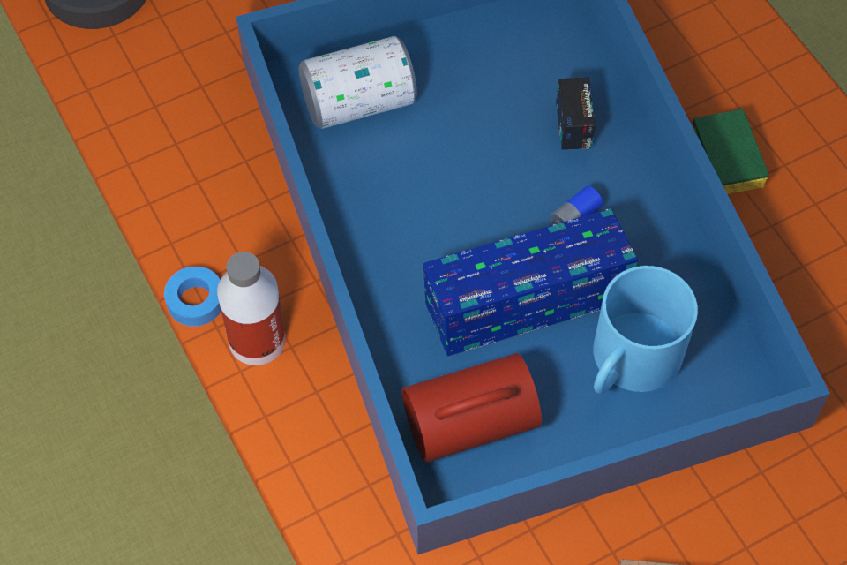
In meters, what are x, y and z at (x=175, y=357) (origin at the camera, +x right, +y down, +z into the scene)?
(-0.364, 0.111, 2.298)

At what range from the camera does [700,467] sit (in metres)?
1.484

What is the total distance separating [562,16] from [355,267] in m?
0.394

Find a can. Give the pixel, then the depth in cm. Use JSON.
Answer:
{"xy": [357, 82], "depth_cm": 161.9}

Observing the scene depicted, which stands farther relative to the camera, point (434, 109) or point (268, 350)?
point (434, 109)

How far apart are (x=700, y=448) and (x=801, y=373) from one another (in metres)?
0.117

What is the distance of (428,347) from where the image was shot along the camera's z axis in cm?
154.3

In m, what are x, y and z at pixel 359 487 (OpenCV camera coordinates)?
(-0.060, 0.193, 1.473)

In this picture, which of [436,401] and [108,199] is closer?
[436,401]

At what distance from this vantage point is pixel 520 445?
1.491m

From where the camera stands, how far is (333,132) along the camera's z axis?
1669 millimetres

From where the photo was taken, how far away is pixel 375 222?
1.614 metres

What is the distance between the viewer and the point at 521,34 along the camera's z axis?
173.5 cm

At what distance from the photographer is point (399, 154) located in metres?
1.656

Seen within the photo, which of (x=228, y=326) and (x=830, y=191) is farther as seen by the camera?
(x=830, y=191)

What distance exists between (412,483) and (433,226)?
321mm

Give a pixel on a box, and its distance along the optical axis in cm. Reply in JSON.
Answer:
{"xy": [525, 281], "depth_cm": 149.5}

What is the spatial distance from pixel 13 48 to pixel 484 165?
3.991ft

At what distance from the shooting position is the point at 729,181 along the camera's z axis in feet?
5.293
